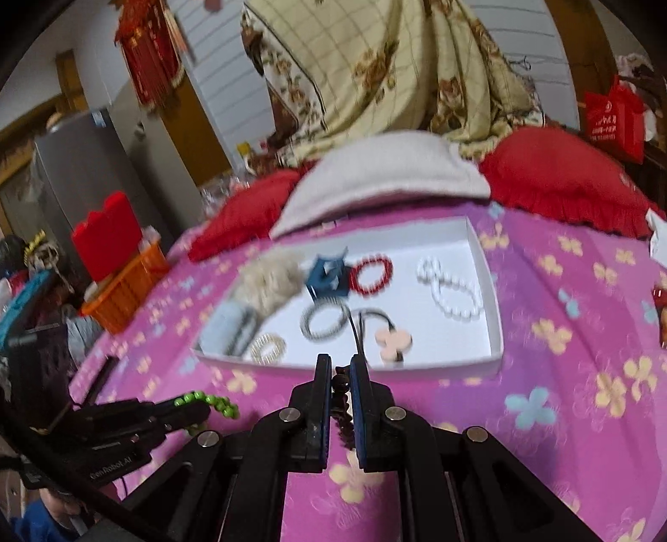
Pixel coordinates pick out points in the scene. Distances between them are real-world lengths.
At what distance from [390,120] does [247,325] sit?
751 millimetres

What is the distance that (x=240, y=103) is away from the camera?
1082 millimetres

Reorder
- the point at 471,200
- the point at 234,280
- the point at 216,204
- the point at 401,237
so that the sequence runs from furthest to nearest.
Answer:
the point at 216,204 → the point at 234,280 → the point at 471,200 → the point at 401,237

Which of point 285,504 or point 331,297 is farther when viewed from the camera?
point 331,297

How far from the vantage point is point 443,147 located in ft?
1.51

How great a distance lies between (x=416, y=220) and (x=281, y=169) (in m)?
0.69

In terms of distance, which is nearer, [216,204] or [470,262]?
[470,262]

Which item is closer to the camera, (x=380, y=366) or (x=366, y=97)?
(x=380, y=366)

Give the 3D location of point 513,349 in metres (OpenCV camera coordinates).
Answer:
(0.153, 0.063, 0.178)

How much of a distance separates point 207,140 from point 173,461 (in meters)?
1.56

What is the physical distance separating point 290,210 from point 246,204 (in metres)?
0.17

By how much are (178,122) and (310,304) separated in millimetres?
1518

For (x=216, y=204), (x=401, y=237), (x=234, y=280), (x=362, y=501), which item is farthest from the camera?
(x=216, y=204)

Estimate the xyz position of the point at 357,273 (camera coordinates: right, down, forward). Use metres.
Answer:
(0.031, 0.003, 0.334)

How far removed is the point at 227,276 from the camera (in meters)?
0.50

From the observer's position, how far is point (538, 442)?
0.11 m

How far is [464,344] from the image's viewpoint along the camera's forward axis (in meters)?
0.20

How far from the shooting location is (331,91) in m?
0.86

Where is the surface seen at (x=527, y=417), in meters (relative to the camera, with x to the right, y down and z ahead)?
(0.141, 0.101, 0.129)

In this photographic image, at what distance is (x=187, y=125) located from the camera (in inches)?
46.04

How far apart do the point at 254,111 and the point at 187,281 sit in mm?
977

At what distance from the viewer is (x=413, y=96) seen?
2.244 feet

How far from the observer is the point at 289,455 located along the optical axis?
62mm
